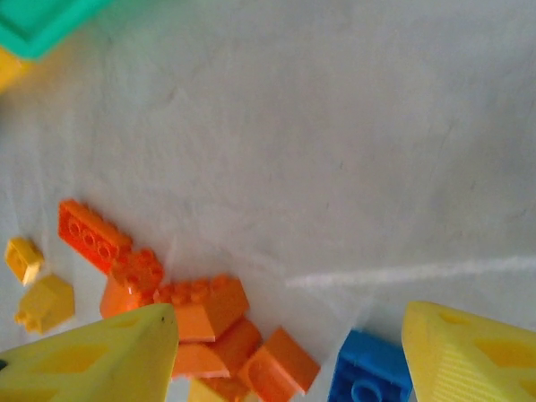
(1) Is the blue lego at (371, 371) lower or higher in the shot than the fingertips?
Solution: lower
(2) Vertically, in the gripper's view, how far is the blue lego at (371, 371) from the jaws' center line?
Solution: 2.5 inches down
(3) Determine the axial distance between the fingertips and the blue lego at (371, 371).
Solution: around 1.3 inches
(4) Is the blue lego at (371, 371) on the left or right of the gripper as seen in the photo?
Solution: right
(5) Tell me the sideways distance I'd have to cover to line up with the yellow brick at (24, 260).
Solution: 8.8 inches to the left
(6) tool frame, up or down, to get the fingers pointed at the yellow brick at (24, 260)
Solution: down
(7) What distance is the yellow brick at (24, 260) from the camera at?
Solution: around 11.7 inches
